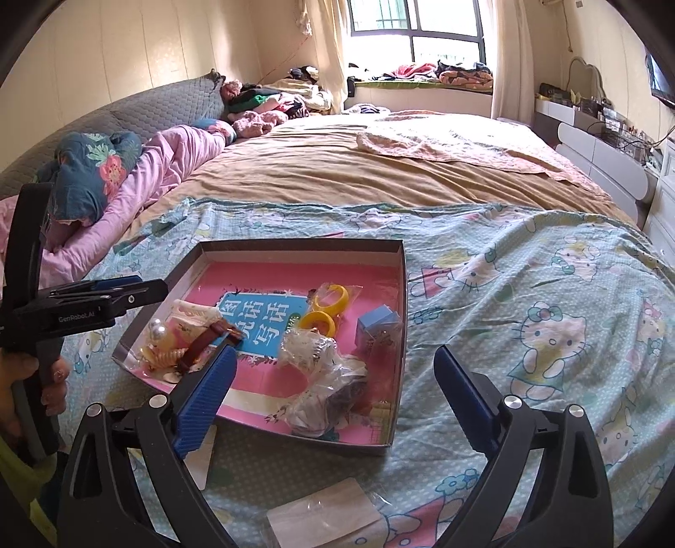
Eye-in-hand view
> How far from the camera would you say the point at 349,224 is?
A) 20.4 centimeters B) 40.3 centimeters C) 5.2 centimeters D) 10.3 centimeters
B)
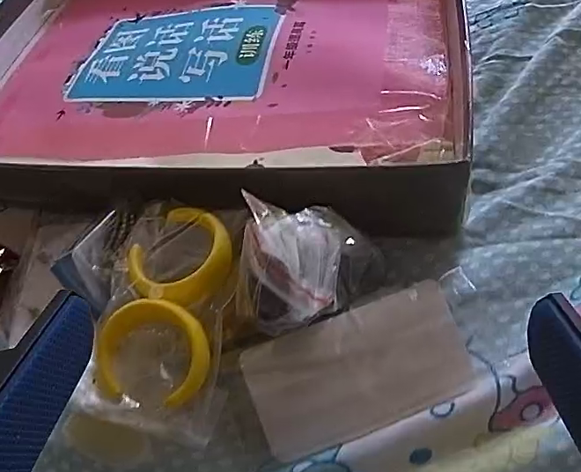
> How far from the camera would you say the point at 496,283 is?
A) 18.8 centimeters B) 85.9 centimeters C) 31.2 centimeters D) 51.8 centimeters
A)
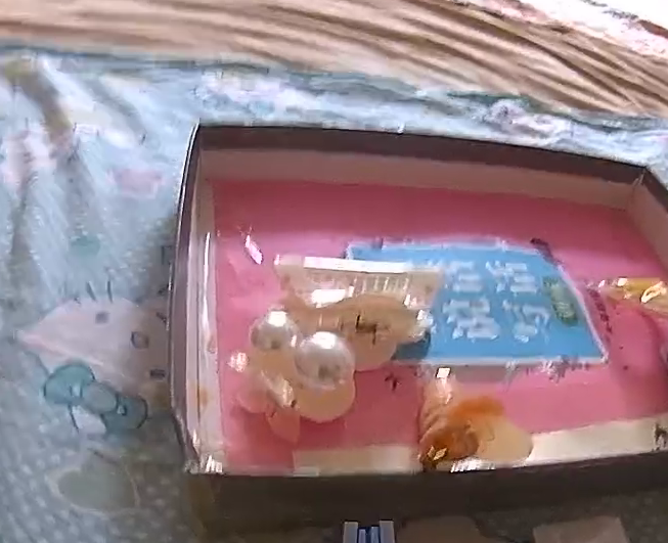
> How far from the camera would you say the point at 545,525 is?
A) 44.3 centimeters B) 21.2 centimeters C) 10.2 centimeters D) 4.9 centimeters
B)
